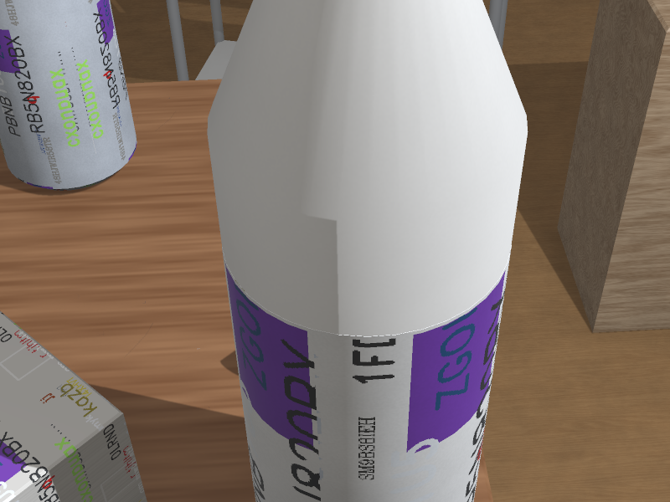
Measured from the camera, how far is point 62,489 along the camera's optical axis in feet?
0.99

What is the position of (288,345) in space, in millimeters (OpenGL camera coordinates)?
(-11, -23, -238)

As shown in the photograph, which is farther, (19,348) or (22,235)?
(22,235)

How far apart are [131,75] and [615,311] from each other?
1.25 m

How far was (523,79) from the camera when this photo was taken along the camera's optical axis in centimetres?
220.7

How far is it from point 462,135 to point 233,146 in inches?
1.98

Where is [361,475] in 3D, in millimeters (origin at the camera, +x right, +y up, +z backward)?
(7, -62, -267)

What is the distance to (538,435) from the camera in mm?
1488

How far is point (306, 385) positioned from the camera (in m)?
0.25

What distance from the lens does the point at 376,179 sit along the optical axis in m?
0.20

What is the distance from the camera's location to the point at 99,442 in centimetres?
30.4

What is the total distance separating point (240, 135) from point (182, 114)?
1.164 ft

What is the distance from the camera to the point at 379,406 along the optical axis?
24.6cm

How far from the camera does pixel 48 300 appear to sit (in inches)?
17.63

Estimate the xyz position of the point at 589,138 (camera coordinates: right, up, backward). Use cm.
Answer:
(41.9, 18.6, -159.7)

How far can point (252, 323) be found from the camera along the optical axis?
24.5 centimetres

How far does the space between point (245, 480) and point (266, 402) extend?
4.80 inches

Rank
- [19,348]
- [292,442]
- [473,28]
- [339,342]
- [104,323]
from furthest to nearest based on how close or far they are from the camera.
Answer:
1. [104,323]
2. [19,348]
3. [292,442]
4. [339,342]
5. [473,28]

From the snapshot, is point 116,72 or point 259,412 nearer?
point 259,412

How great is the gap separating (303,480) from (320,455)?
17 mm

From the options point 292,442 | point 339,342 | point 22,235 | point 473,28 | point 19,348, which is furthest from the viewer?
point 22,235

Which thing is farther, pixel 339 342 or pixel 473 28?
pixel 339 342
